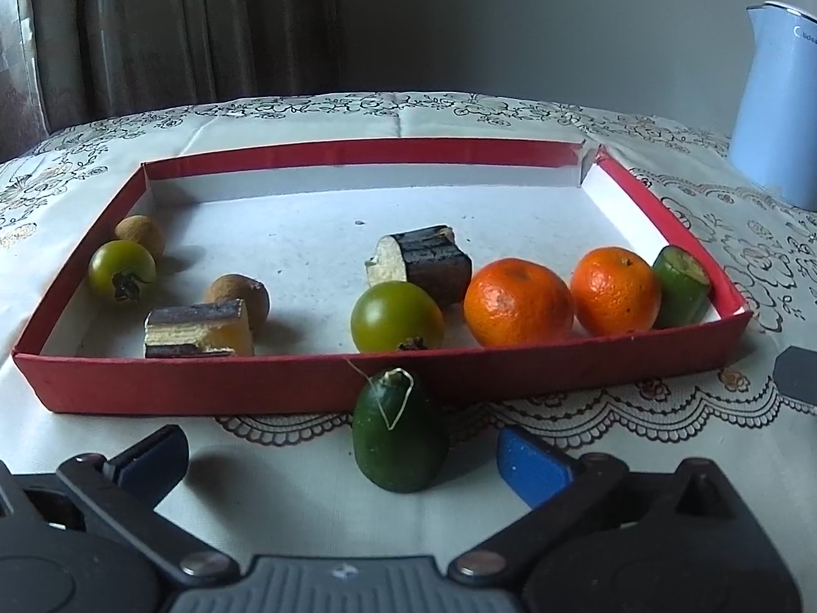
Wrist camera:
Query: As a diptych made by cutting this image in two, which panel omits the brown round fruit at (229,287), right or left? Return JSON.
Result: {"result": "right"}
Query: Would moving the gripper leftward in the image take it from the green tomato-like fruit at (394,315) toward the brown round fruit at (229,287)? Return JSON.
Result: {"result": "yes"}
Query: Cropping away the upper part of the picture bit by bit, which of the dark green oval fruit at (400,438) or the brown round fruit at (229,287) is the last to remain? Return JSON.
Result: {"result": "the dark green oval fruit"}
